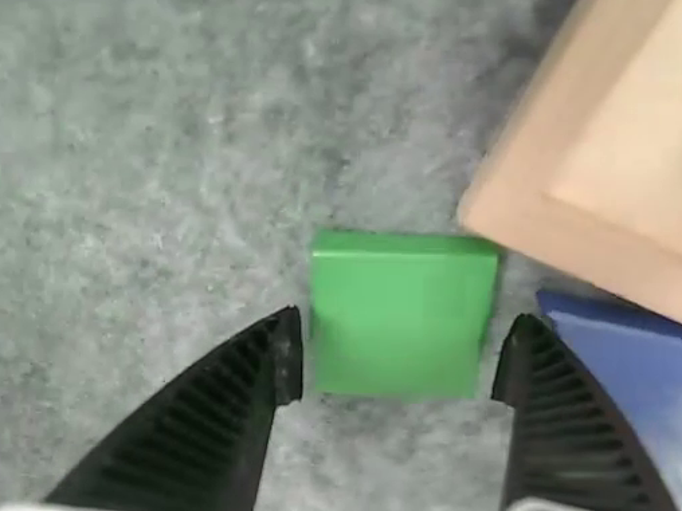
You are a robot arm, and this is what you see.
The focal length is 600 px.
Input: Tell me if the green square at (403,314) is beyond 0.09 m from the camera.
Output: yes
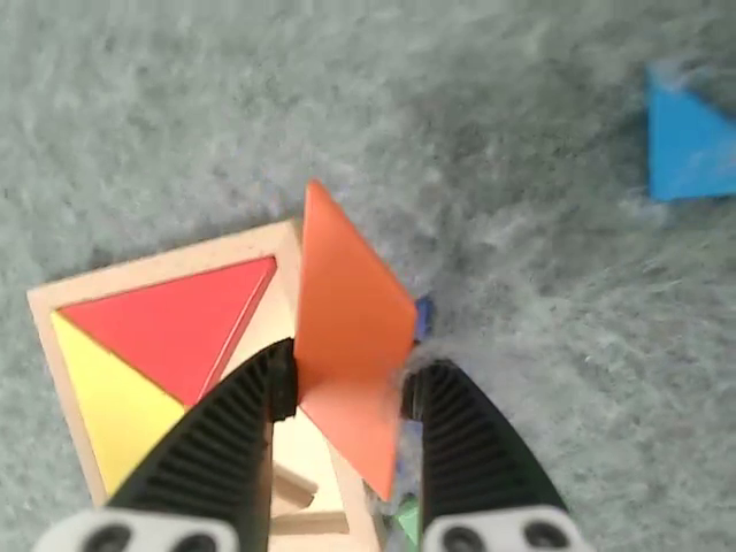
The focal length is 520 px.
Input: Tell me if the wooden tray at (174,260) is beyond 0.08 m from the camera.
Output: yes
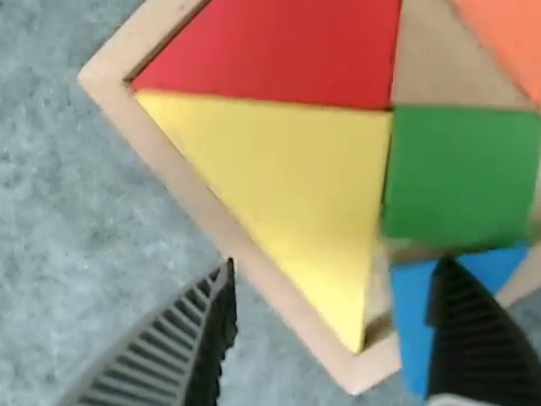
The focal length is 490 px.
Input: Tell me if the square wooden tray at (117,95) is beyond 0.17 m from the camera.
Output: no
